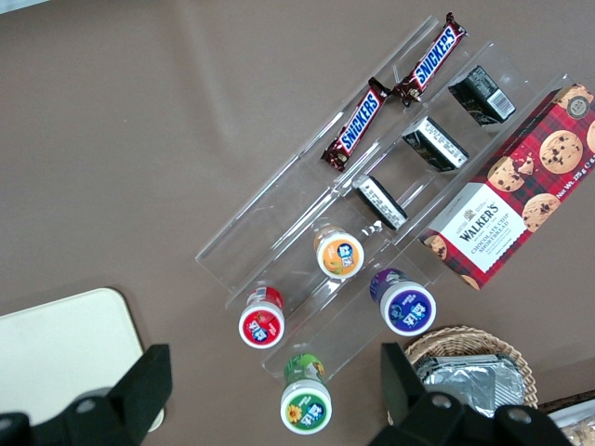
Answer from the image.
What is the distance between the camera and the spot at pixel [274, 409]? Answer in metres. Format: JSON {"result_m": 0.611}
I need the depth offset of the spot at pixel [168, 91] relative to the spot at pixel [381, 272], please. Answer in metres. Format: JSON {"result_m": 0.103}
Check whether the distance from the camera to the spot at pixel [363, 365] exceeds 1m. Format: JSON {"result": false}
